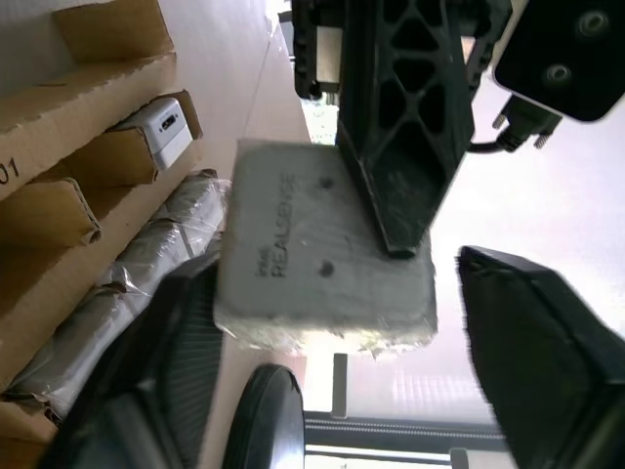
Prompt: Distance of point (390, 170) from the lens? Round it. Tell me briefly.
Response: 0.08 m.

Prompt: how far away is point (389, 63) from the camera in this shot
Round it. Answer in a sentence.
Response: That's 0.08 m.

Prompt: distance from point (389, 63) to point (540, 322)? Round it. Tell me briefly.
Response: Around 0.06 m, point to point.

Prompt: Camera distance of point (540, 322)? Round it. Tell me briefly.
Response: Depth: 0.06 m.

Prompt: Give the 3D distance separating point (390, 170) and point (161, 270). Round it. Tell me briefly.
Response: Just about 0.13 m.

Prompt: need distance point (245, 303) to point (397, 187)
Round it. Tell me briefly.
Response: Straight line: 0.04 m.

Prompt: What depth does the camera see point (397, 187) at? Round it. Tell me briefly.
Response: Around 0.08 m.

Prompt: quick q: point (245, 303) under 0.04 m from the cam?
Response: no

